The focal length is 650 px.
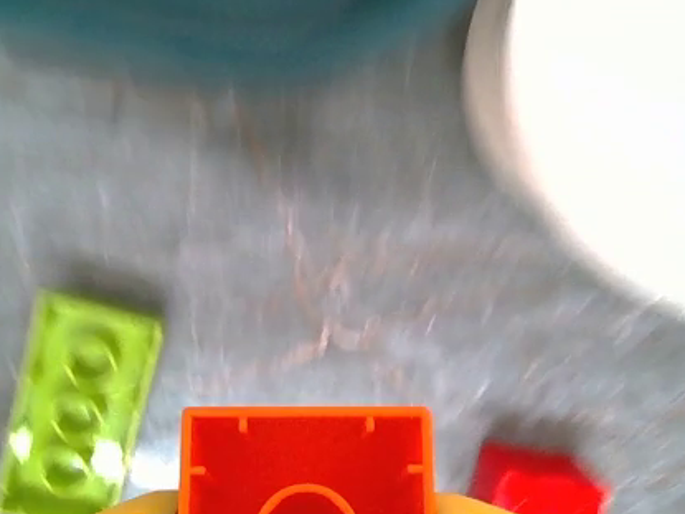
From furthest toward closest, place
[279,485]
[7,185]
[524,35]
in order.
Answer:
[7,185] → [524,35] → [279,485]

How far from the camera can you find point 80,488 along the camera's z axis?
0.566 ft

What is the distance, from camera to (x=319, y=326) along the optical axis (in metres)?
0.183

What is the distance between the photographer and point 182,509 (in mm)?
74

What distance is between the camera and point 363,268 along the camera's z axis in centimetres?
18.2

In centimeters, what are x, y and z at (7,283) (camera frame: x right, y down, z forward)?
(-9.1, 0.7, 17.0)

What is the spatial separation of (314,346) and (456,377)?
4.3 cm

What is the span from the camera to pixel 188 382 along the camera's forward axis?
18.1cm

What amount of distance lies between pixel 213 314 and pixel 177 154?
45 mm

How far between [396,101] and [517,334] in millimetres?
75

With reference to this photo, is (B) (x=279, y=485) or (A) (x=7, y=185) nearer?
(B) (x=279, y=485)

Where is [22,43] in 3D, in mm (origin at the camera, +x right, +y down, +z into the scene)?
(-81, -54, 160)

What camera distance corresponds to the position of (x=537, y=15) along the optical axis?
11.0cm

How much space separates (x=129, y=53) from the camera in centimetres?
16.3

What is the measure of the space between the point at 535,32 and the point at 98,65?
10.8cm

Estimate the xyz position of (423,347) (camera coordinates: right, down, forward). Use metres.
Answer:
(0.023, 0.026, 0.188)

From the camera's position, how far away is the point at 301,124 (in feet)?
0.567

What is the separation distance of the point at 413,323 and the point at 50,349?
0.326 feet

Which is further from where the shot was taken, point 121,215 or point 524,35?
point 121,215

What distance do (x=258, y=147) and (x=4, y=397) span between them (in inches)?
3.94

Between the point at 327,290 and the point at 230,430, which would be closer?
the point at 230,430

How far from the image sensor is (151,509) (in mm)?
81

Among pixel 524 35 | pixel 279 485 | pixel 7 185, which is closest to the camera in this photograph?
pixel 279 485
